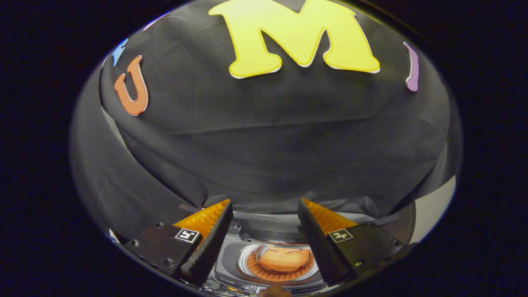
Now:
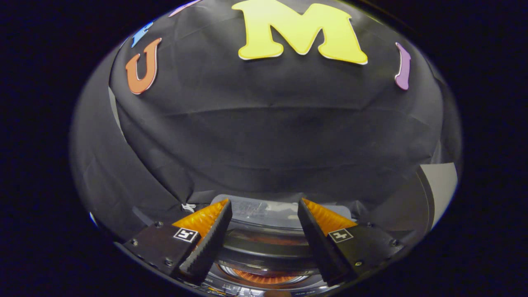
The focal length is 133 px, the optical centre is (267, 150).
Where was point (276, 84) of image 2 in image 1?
[279, 100]
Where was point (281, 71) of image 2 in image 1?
[282, 89]
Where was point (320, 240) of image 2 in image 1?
on the gripper
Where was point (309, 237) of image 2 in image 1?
on the gripper
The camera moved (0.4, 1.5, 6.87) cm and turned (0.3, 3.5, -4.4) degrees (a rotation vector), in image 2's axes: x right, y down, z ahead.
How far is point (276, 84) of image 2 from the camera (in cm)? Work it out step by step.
In image 1: (279, 100)
Lens distortion: too large to triangulate
Estimated depth ≈ 24.2 cm
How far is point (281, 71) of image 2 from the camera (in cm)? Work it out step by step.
In image 1: (282, 89)
Lens distortion: too large to triangulate
Estimated depth ≈ 21.9 cm
